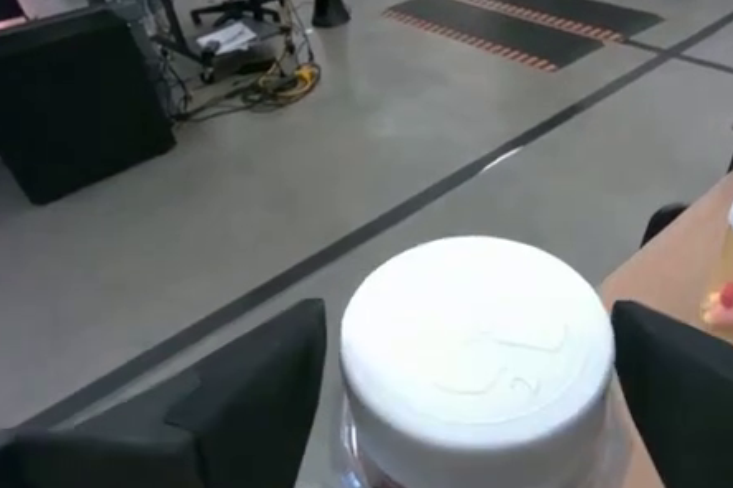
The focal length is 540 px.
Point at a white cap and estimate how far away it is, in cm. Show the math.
Position in the image: (477, 348)
Edge pixels: (344, 373), (610, 373)
Span in the image = 610 − 344 = 266 px
Actual span ≈ 4.4 cm
Depth = focal length × actual span / span in the image = 540 × 4.4 / 266 = 8.9 cm
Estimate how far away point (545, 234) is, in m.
1.723
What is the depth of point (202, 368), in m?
0.074
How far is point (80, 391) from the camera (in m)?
1.385
